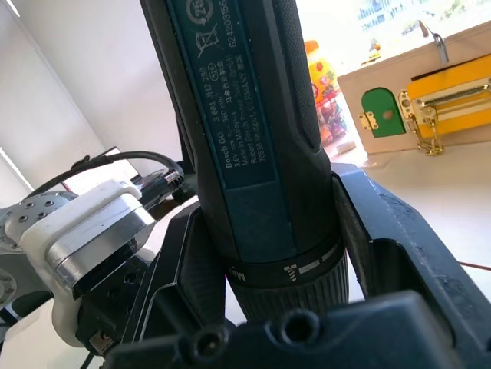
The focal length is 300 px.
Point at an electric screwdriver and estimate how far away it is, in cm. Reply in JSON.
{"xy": [232, 57], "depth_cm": 6.2}
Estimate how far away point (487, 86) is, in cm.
31.2
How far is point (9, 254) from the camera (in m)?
0.174
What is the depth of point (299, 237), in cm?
7.4
